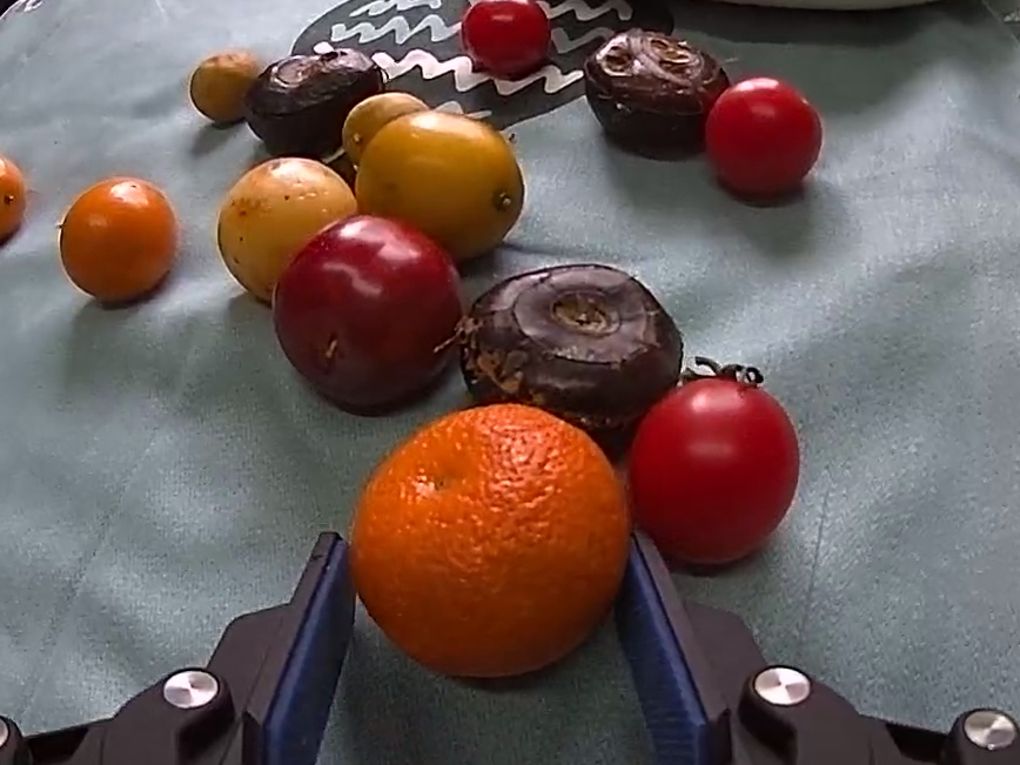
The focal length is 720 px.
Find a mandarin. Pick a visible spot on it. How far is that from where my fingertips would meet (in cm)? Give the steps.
Where the fingertips would meet: at (494, 567), depth ≈ 12.9 cm
Mandarin: at (494, 522), depth ≈ 10.0 cm
Forward = object depth - fingertip depth = 10.0 - 12.9 = -2.9 cm
Right of the fingertips ≈ 0.0 cm
Down from the fingertips ≈ -1.5 cm
Distance = √(forward² + right² + down²) = √((-2.9)² + 0.0² + (-1.5)²) = 3.3 cm
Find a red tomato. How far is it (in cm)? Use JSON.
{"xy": [716, 453], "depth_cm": 11.1}
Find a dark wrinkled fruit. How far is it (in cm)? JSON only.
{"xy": [657, 87], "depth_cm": 18.0}
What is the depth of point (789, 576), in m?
0.117
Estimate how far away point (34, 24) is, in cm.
35.4
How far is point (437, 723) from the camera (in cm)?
11.2
